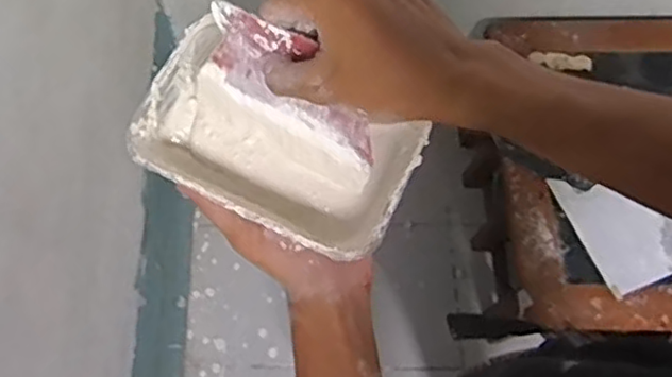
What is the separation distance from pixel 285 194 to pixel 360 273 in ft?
0.233

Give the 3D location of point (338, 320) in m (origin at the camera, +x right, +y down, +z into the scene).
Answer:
(0.000, 0.081, 0.444)

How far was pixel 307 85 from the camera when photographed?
0.351 metres

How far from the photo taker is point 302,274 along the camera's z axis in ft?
1.450

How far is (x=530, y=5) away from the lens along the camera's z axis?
1.214 metres

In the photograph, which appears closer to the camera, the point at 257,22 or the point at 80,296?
the point at 257,22

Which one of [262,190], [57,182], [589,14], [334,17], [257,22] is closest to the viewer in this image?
[334,17]

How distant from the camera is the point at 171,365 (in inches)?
51.91

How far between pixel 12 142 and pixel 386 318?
0.988 metres

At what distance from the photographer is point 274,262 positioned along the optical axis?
17.27 inches

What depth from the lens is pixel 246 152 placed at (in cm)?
46.0

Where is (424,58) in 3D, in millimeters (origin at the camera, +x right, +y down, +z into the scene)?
(42, -63, 332)

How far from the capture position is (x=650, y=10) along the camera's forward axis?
120.7 cm

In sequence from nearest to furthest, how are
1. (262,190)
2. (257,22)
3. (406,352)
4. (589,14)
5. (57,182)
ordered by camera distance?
(257,22) < (262,190) < (57,182) < (589,14) < (406,352)

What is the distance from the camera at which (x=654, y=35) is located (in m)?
1.221

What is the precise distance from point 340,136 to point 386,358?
1.043m

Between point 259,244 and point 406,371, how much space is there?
1.025 metres

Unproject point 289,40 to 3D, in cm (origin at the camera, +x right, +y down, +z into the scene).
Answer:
(-2.6, -8.2, 37.4)

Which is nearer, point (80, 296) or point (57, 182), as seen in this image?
point (57, 182)

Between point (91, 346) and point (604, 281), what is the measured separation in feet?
2.461

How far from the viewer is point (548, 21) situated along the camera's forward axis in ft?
3.990

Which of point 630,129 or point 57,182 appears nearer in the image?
point 630,129

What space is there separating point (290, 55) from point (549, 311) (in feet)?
2.669
